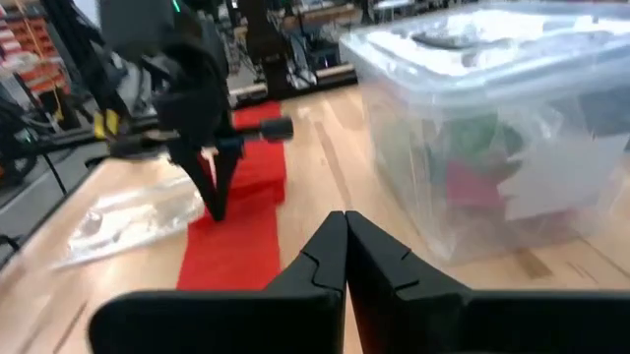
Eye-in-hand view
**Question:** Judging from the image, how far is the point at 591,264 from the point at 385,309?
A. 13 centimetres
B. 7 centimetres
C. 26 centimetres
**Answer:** C. 26 centimetres

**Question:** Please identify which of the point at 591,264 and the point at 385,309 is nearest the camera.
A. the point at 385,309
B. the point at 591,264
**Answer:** A. the point at 385,309

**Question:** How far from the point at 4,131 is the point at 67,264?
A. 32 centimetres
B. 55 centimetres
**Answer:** B. 55 centimetres

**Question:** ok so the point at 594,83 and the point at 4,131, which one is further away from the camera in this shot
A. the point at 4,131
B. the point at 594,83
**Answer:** A. the point at 4,131

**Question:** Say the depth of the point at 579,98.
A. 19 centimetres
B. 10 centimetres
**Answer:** A. 19 centimetres

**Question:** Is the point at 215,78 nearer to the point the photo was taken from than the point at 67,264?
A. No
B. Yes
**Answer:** B. Yes

